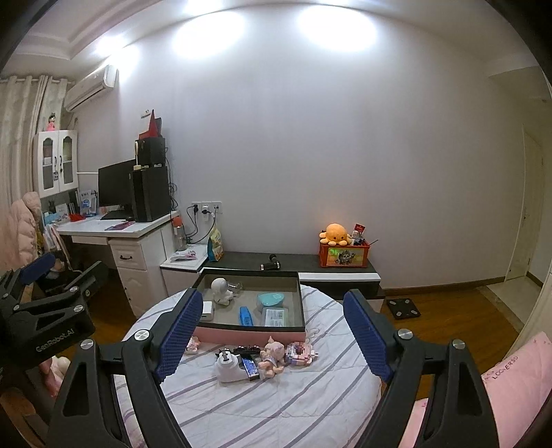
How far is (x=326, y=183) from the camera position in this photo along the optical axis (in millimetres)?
1410

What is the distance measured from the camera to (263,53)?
1.124 m

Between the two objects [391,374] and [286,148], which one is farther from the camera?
[286,148]

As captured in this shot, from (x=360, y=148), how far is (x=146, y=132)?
148.7 cm

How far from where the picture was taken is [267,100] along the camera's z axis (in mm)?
1255

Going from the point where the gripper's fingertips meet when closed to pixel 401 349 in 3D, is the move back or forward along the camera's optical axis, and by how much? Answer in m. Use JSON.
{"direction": "back", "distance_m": 0.065}

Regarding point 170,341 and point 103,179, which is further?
point 103,179

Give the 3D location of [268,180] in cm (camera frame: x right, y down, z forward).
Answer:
(-2.4, -38.8, 144.2)

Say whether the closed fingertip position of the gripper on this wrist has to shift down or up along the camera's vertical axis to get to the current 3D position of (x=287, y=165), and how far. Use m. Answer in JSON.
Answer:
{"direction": "up", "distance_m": 0.522}

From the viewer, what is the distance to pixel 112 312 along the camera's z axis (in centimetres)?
134.4

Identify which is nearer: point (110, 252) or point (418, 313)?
point (418, 313)

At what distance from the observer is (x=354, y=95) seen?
117.7cm

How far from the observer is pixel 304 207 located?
1483 mm

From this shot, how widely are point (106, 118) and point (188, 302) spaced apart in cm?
234.2

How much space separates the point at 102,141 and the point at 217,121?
1.286 metres

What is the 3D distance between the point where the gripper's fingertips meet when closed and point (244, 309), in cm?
38.6

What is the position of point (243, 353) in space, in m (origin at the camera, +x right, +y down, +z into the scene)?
(-0.054, 0.222, 0.358)

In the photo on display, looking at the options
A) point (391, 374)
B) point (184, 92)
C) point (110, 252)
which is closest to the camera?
point (391, 374)

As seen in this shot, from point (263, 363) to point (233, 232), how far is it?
132.1 centimetres

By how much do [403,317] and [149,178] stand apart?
2090mm

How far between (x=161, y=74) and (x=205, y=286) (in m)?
1.782

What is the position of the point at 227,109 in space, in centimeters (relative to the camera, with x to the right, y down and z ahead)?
(-31.1, -90.2, 129.6)

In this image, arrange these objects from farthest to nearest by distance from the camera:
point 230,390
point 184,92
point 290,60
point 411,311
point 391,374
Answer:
point 411,311 → point 184,92 → point 290,60 → point 230,390 → point 391,374

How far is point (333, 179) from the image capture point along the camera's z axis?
1397mm

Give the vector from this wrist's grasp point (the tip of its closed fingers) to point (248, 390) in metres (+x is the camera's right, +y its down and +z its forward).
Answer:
(-0.041, 0.228, 0.164)

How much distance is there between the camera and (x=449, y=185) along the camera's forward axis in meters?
1.281

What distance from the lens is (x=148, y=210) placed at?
4.102 ft
